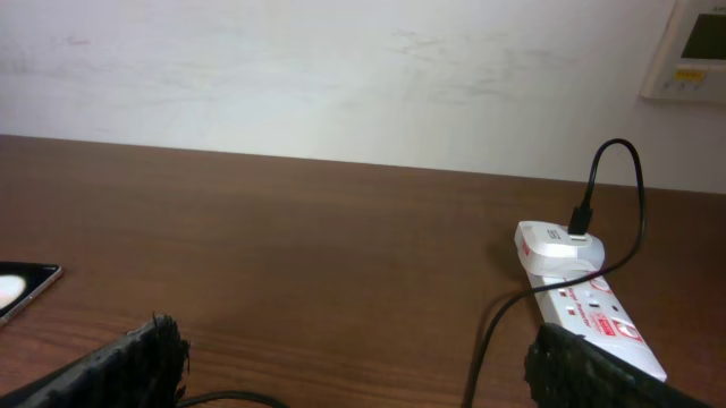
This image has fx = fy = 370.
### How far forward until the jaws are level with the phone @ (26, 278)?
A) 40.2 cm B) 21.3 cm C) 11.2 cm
B) 21.3 cm

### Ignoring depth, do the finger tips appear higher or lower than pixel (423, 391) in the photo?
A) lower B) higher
B) higher

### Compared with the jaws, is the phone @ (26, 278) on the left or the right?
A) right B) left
B) left

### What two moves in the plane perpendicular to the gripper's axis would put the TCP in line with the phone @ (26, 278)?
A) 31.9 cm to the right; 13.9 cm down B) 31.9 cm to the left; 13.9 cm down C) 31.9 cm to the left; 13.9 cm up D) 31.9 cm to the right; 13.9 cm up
B) 31.9 cm to the left; 13.9 cm down

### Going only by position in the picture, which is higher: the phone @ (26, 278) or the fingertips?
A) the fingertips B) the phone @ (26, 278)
B) the phone @ (26, 278)

